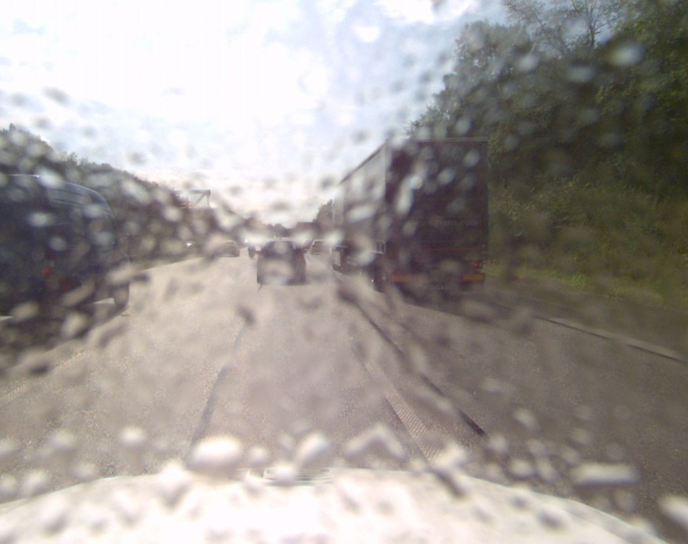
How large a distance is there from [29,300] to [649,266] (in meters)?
18.1

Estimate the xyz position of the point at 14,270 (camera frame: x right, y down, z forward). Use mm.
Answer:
(-4901, -16, 8613)

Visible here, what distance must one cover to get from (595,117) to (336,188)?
450 inches

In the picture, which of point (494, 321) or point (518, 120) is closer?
point (494, 321)

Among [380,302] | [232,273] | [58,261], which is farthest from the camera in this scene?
[232,273]

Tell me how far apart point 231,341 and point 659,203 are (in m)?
19.1

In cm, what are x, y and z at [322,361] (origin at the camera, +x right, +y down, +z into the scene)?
(-31, 107, 760)

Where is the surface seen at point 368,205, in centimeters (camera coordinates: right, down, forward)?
(62, -202, 1873)

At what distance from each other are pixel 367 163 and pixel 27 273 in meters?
12.0

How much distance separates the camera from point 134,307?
542 inches

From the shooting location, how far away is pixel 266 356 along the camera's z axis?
7987 millimetres

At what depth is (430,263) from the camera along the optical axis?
15.7 meters

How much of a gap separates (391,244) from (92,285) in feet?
23.4

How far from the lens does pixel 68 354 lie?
26.3ft

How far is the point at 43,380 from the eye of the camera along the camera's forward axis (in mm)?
6454

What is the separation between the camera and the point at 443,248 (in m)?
15.4

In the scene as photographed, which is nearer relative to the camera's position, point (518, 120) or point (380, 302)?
point (380, 302)

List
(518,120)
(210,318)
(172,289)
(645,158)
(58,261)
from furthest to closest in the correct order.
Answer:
1. (518,120)
2. (645,158)
3. (172,289)
4. (210,318)
5. (58,261)

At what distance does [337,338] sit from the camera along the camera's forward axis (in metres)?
9.42

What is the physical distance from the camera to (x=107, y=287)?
1248cm

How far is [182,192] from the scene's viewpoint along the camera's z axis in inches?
3040

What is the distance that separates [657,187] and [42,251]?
21903 mm

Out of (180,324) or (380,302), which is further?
(380,302)
